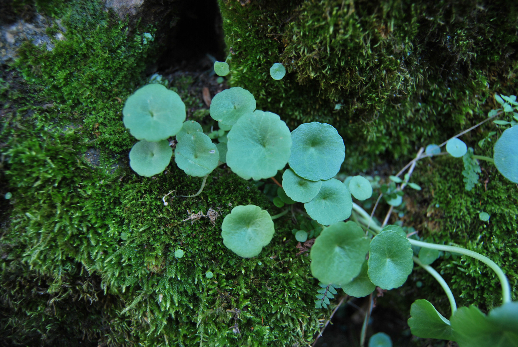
From the camera, how far is the spot at column 191, row 252 (inches)? A rough figure will do.
Answer: 7
Tell me how far into the scene the curved green stalk at column 476, row 256 sits, measured from the camera. In inches, please. A rough figure will do.
Answer: 7
Need depth of the spot at column 7, row 148 from the camera. In inches, please. A rough figure will do.
Answer: 6
Is the spot at column 344, row 27 less than 3 inches away from where the picture was taken?
Answer: Nope.
